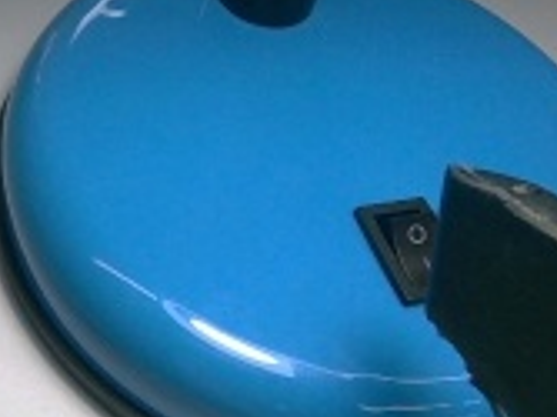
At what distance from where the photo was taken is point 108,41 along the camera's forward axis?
0.15 metres

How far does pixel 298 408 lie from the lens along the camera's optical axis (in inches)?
4.82

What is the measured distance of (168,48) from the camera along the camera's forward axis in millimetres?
159

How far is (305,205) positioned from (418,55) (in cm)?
5.7

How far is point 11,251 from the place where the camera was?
0.465 ft

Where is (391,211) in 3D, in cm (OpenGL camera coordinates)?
(2.1, -0.1, -14.5)

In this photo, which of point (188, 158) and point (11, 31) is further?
point (11, 31)

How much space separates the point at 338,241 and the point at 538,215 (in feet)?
0.18

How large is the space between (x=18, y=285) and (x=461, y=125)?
0.10 m

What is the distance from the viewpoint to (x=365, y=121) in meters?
0.16

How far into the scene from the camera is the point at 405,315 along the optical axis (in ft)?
0.44

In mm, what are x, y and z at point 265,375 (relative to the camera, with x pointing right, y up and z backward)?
(-3, -28, -122)

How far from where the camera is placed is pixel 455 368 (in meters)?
0.13

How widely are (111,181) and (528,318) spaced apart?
0.08 metres

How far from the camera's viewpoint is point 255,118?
0.500 feet

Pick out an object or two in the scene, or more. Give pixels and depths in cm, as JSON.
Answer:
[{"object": "small black rocker switch", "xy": [398, 248], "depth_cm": 13.9}]

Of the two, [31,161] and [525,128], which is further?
[525,128]

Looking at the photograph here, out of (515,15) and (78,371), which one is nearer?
(78,371)
